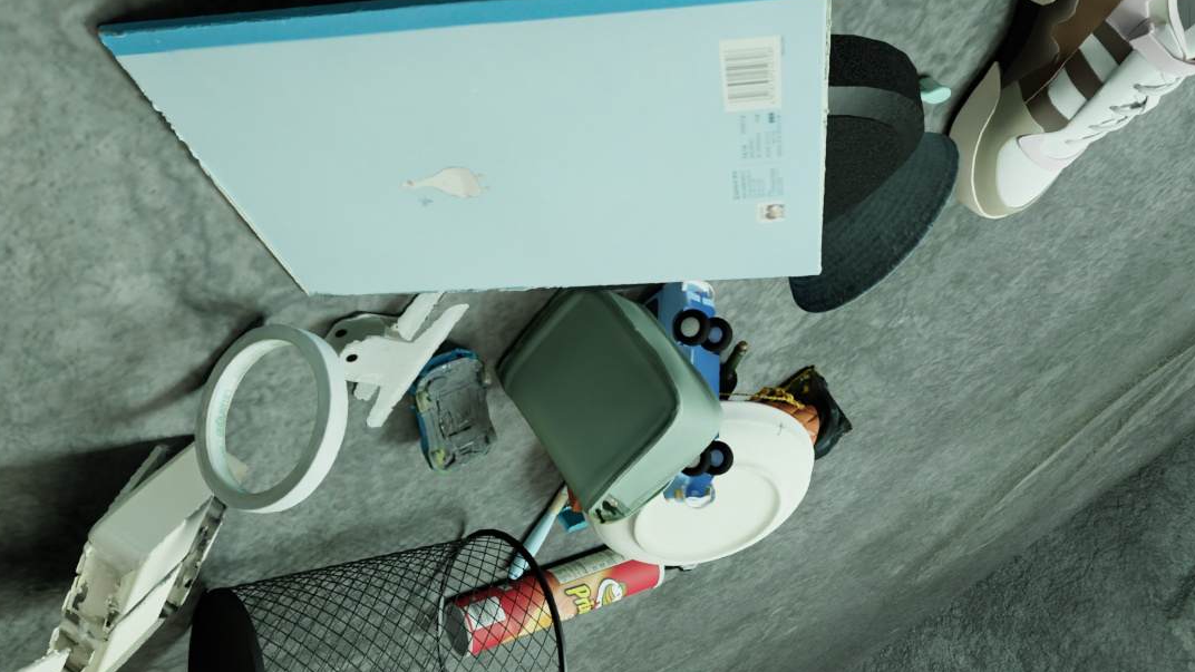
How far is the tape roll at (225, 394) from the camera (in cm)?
50.0
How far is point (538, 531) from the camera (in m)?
0.859
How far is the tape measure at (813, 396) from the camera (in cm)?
91.4
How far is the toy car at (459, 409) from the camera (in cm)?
63.5
